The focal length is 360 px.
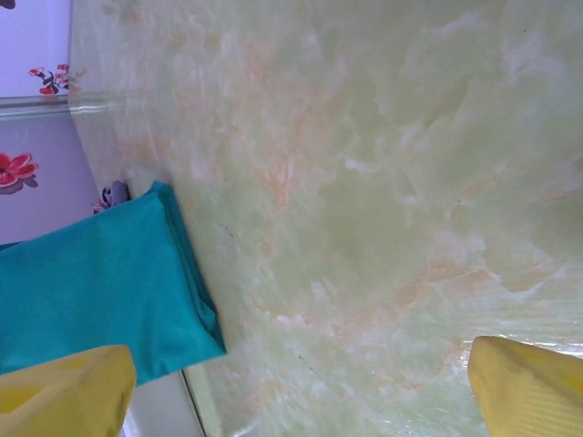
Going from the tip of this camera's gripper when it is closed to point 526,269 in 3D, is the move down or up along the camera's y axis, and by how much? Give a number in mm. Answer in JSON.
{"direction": "up", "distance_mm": 19}

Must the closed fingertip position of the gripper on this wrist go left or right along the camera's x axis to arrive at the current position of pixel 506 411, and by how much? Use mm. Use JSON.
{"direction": "right", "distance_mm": 46}

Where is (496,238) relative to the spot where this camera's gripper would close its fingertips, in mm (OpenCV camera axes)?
(72, -29, 35)

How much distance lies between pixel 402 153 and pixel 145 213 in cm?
27.8

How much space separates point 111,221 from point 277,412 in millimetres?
236

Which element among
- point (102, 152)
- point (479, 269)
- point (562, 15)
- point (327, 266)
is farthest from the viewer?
point (102, 152)

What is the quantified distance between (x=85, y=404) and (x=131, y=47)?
14.52 inches

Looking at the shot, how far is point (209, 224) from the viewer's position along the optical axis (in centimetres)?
32.4

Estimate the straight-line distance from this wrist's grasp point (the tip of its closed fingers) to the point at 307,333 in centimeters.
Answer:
15.8

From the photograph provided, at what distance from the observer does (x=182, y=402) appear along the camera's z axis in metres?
0.56

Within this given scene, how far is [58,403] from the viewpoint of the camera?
0.07 metres

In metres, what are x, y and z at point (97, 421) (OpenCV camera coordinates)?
(-0.044, 0.045, 0.079)

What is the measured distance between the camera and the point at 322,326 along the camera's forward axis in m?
0.23

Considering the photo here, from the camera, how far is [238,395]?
39.2 centimetres

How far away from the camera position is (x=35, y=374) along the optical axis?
0.07 meters

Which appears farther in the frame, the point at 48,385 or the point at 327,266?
the point at 327,266

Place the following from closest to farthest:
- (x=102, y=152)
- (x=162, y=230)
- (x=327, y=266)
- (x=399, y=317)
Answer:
(x=399, y=317) < (x=327, y=266) < (x=162, y=230) < (x=102, y=152)

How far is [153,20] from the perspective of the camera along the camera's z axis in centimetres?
29.7

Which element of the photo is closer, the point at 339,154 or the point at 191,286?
the point at 339,154

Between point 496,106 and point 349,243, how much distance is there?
0.10 meters

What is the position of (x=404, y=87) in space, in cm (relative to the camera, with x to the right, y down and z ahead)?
(4.4, -5.2, 14.0)

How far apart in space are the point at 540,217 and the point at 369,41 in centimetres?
9.4

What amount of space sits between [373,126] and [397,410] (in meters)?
0.15

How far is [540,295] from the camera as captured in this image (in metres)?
0.12

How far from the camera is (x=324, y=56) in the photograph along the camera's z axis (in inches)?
6.57

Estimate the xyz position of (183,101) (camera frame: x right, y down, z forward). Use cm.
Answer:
(-9.2, -9.8, 29.5)
